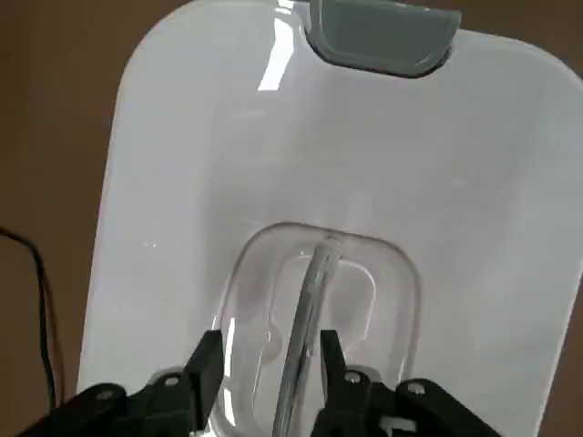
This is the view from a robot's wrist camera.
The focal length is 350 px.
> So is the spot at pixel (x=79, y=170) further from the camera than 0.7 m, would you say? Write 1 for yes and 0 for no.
0
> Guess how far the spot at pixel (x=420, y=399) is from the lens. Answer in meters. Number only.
0.096
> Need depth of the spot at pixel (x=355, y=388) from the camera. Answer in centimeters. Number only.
10.2
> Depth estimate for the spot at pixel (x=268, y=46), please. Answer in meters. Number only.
0.162
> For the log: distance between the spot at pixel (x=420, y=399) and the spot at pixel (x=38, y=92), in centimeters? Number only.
38.8
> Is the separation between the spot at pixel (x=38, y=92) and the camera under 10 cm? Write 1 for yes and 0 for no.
0
